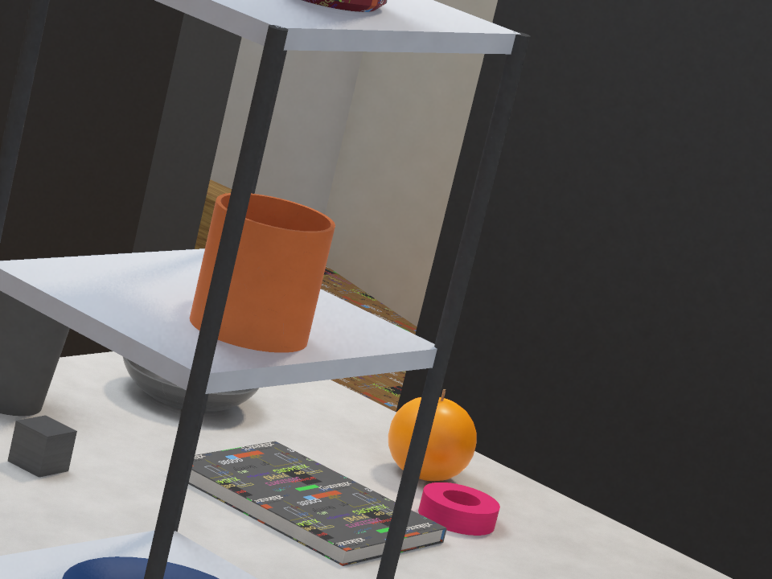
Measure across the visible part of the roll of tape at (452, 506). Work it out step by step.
True size ≈ 6.3 cm
Edges: (421, 499), (496, 518)
Apparent size = √((496 - 421)² + (518 - 499)²) = 77 px
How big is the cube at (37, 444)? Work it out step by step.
True size ≈ 4.7 cm
Edges: (12, 439), (71, 452)
Apparent size = √((71 - 12)² + (452 - 439)²) = 60 px
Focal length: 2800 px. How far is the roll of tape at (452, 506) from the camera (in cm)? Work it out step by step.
Depth = focal length · true size / apparent size = 2800 · 6.3 / 77 = 229.1 cm
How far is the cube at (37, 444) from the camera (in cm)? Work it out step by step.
Depth = focal length · true size / apparent size = 2800 · 4.7 / 60 = 219.3 cm
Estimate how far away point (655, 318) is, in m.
2.686
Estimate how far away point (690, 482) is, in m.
2.672
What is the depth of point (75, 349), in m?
4.122
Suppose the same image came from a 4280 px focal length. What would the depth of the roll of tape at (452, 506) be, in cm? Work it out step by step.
Depth = focal length · true size / apparent size = 4280 · 6.3 / 77 = 350.2 cm
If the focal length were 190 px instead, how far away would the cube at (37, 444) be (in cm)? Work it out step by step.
Depth = focal length · true size / apparent size = 190 · 4.7 / 60 = 14.9 cm
